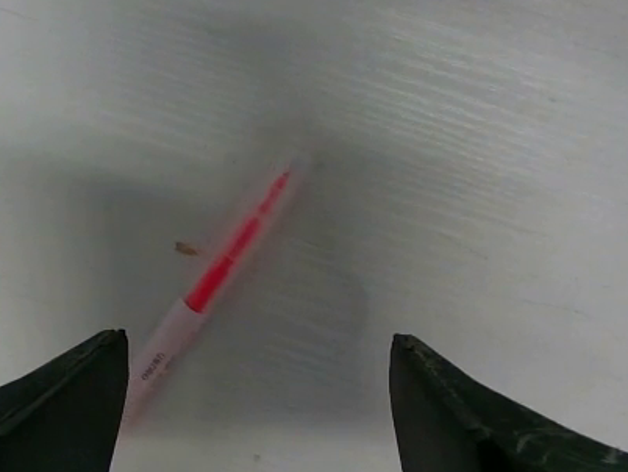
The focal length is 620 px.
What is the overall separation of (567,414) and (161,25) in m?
0.16

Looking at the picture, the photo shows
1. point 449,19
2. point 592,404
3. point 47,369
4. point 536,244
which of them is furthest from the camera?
point 592,404

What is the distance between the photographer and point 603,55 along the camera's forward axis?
14.4cm

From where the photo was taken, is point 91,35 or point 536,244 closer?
point 91,35

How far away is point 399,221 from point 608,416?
0.307ft

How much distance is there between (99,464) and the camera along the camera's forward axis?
12.3 centimetres

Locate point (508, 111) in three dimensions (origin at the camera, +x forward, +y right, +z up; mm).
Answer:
(150, 46, 29)

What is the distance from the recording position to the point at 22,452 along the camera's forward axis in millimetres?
86

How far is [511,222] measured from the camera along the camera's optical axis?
6.39 inches

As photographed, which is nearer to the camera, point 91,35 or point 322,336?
point 91,35

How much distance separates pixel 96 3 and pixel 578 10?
108 mm

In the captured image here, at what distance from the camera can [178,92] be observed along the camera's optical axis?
15.0cm

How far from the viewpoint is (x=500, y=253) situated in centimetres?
16.6

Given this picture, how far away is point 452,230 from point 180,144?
7.4cm

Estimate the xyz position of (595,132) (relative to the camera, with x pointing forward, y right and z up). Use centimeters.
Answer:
(15.2, 6.7, 2.5)

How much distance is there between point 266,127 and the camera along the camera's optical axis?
0.15 metres

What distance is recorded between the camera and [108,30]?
5.67 inches

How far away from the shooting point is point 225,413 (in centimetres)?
19.3

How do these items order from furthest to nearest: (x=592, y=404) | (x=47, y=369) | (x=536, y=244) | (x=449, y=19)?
(x=592, y=404) > (x=536, y=244) > (x=449, y=19) > (x=47, y=369)

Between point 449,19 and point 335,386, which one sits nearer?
point 449,19

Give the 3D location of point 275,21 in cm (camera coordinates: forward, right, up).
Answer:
(14.2, -0.9, 4.9)

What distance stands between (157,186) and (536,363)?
11.9 centimetres

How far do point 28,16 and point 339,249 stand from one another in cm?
9.5
